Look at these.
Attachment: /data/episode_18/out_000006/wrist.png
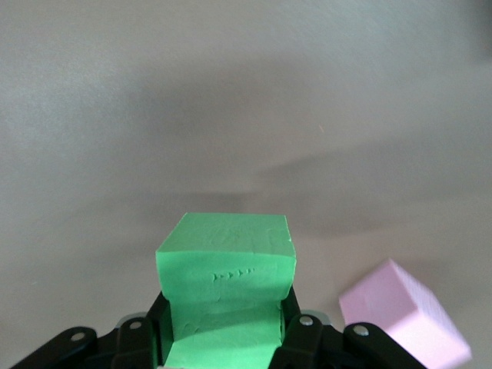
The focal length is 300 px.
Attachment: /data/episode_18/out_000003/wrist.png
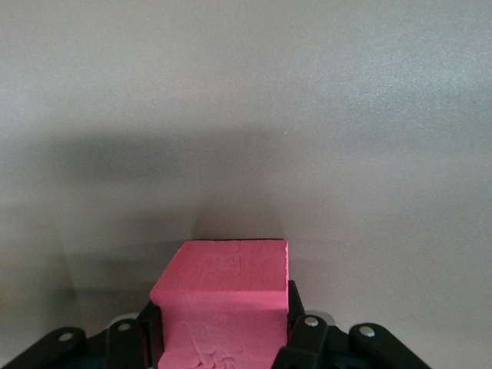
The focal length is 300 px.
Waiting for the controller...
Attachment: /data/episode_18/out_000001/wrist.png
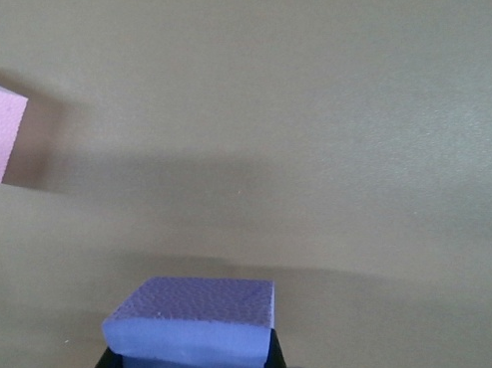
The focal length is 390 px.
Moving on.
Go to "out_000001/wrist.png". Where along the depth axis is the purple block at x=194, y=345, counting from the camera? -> 126 mm.
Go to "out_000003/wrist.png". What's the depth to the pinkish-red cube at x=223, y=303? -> 124 mm.
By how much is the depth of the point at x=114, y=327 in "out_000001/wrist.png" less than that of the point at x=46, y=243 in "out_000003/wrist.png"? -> 72 mm.
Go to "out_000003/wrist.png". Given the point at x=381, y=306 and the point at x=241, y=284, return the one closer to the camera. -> The point at x=241, y=284.
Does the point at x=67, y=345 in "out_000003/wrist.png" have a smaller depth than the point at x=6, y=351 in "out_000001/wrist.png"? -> Yep.
